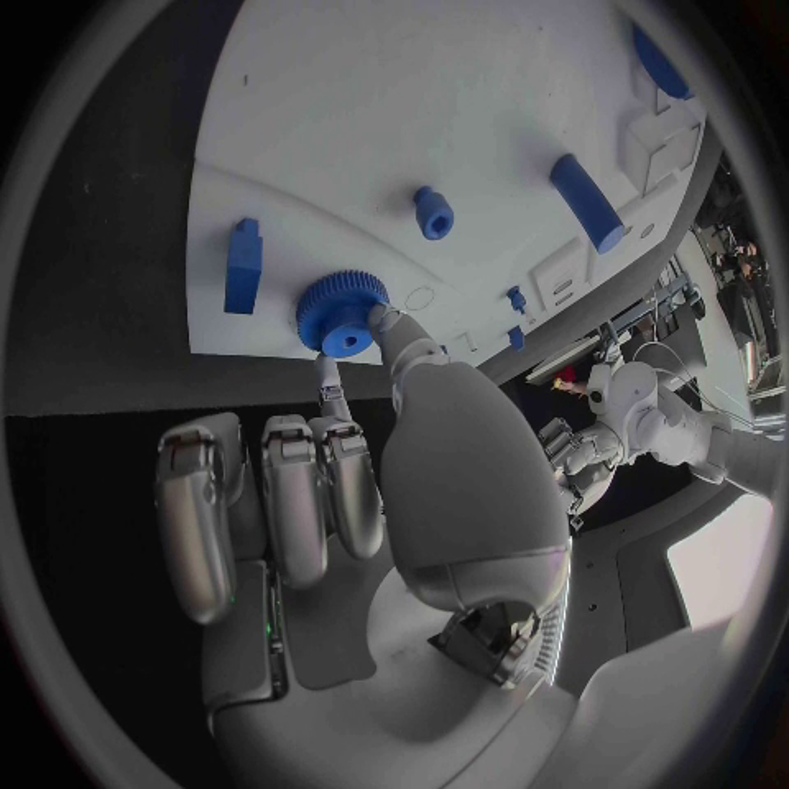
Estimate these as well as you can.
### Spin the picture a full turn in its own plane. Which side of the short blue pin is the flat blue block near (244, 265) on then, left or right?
left

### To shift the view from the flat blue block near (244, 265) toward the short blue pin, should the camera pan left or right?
right

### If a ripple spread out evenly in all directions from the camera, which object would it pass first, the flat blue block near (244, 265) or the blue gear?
the flat blue block

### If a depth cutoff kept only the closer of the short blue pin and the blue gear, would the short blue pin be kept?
yes

